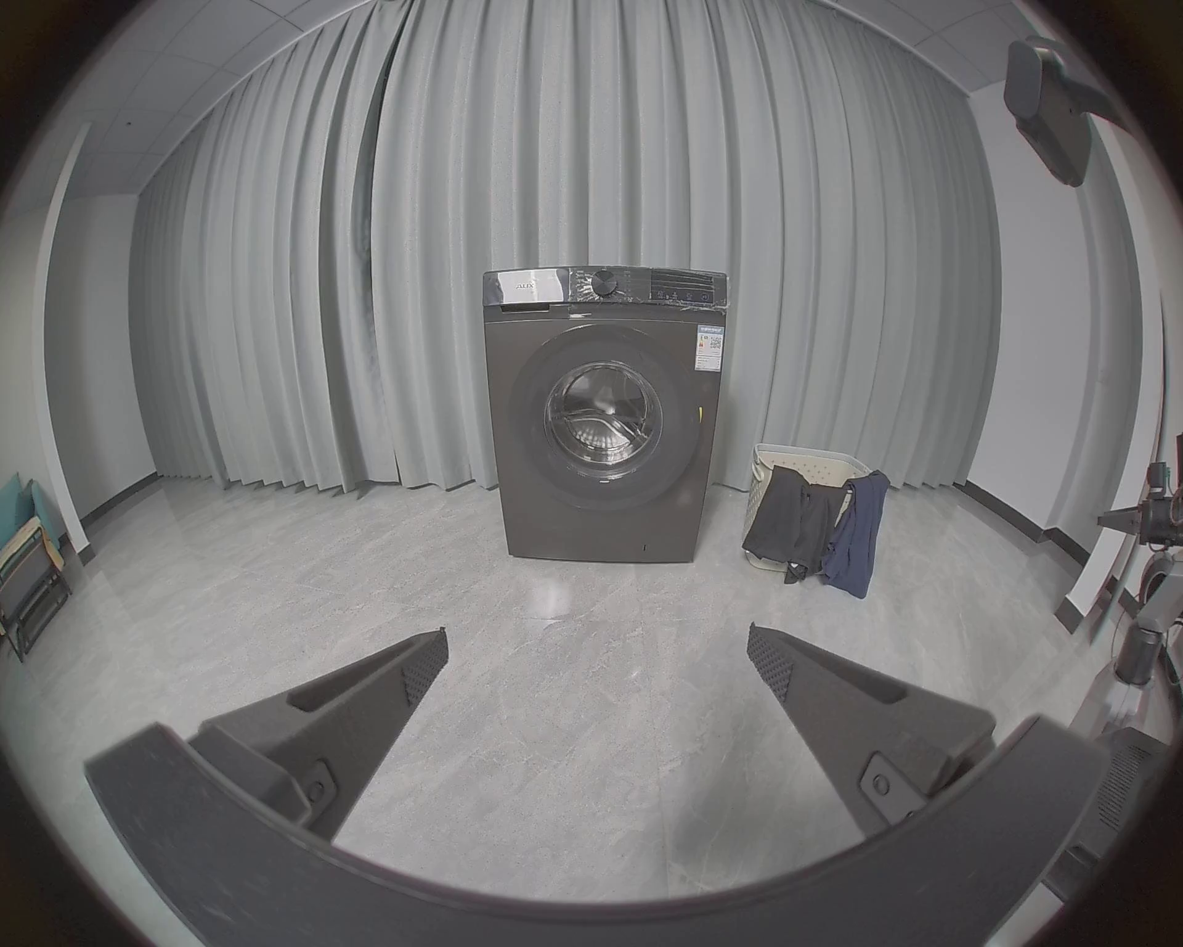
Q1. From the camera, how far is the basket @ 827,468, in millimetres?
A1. Around 966 millimetres.

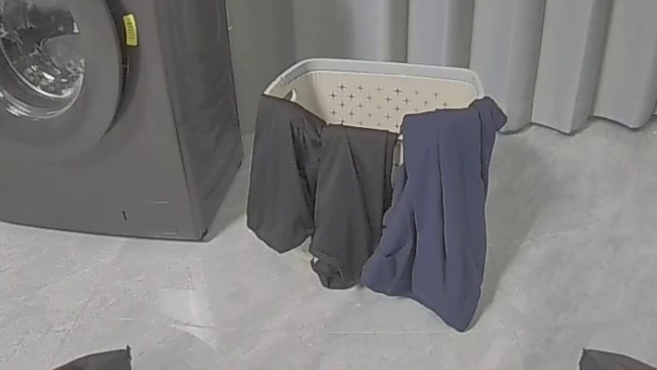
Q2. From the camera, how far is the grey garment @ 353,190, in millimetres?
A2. Around 776 millimetres.

